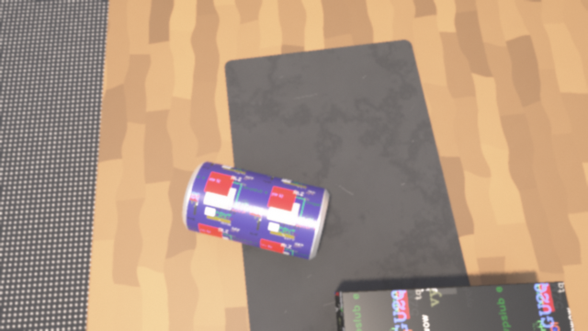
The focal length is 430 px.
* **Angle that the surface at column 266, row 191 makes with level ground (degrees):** 21 deg
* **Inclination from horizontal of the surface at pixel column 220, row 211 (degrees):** 26 deg
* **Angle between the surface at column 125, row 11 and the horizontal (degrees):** 0 deg
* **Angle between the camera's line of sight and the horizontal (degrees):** 73 deg
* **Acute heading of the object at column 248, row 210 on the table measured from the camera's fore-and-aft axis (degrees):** 76 deg
